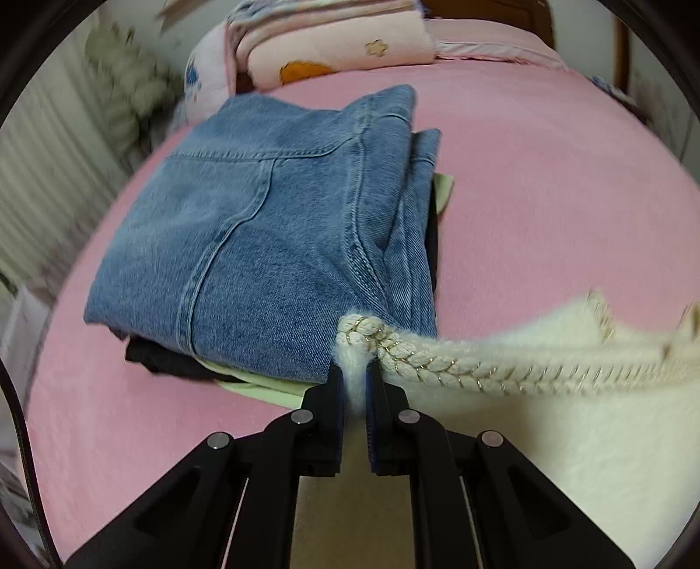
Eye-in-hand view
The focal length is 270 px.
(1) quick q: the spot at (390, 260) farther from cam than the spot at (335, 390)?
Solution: yep
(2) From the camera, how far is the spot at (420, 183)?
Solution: about 15.3 centimetres
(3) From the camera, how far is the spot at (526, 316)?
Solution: about 15.4 centimetres
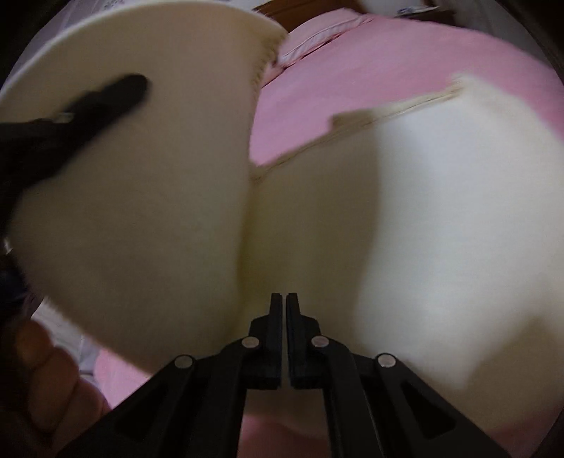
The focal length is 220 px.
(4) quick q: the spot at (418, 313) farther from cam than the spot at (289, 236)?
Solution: nope
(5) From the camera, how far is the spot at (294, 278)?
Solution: about 17.5 centimetres
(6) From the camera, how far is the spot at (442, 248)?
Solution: about 10.9 centimetres
